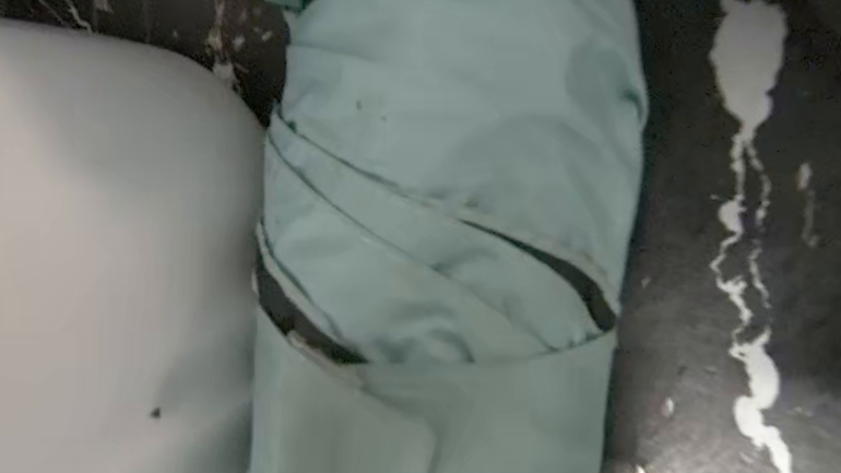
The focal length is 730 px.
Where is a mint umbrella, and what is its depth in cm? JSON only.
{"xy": [430, 299], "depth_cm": 10.1}
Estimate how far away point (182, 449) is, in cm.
12.1
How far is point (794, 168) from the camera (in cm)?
12.0
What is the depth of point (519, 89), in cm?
10.1
